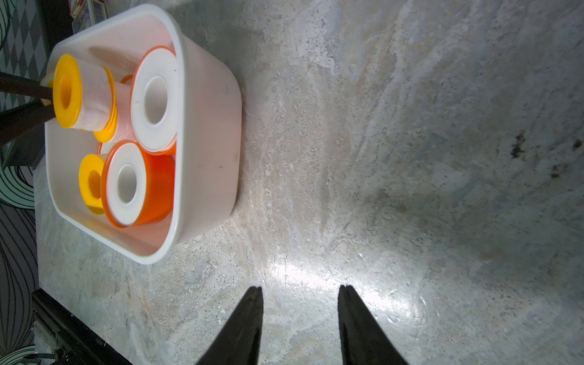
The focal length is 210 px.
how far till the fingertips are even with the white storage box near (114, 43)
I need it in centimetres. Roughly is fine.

Approximately 14 cm

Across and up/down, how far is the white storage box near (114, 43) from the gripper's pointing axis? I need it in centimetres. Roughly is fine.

Left 15 cm / up 11 cm

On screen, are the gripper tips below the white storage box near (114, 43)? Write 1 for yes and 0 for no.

1

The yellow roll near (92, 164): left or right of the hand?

Left

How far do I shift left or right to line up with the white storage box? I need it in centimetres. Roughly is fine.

Left 15 cm

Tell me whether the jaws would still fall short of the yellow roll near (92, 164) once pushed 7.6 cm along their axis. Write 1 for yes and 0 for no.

1

